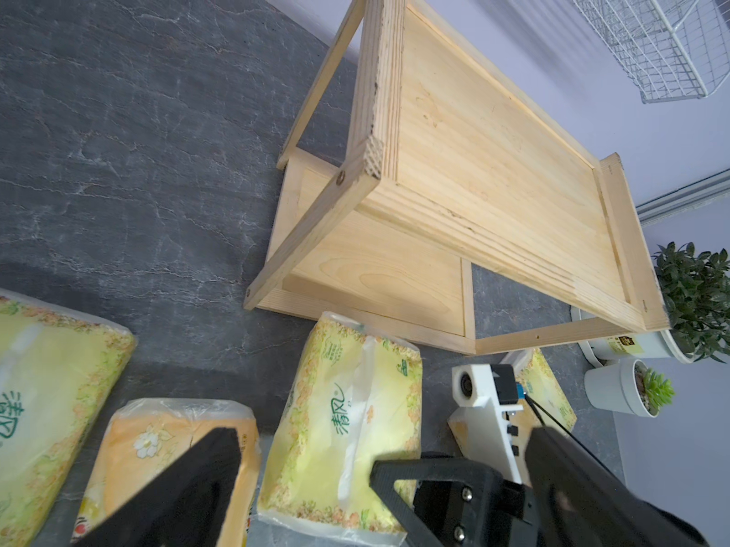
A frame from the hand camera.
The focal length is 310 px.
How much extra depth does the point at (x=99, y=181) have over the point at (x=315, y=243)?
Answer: 3.9 inches
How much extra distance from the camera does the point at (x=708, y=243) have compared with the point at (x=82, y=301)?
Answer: 14.7 inches
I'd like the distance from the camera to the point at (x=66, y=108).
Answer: 10.8 inches
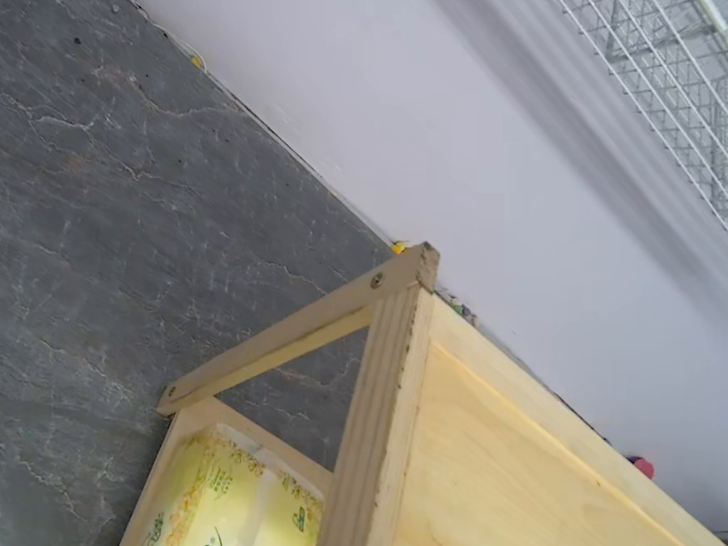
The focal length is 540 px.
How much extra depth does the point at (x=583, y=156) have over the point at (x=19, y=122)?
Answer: 6.7 inches
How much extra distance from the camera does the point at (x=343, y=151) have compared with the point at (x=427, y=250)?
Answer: 13.0 inches
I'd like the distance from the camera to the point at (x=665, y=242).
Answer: 21.9 inches
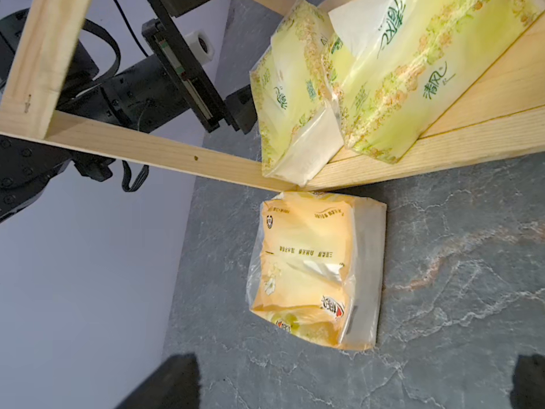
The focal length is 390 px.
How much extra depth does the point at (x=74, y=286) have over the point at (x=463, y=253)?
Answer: 16.3 inches
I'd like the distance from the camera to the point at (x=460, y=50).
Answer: 7.3 inches
